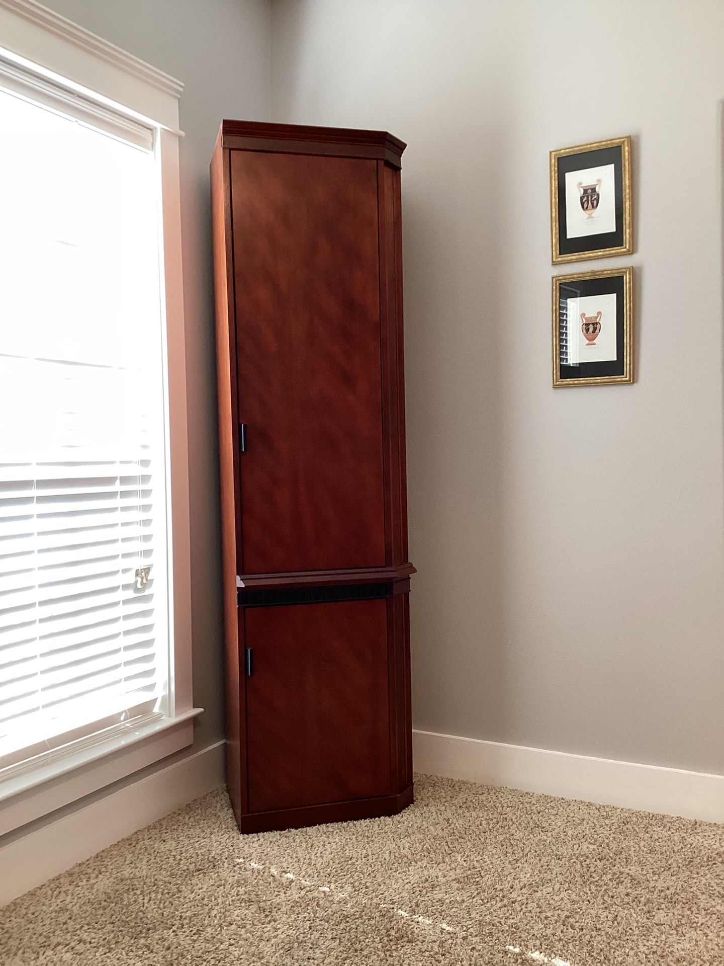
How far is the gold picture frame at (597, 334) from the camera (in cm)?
237.3
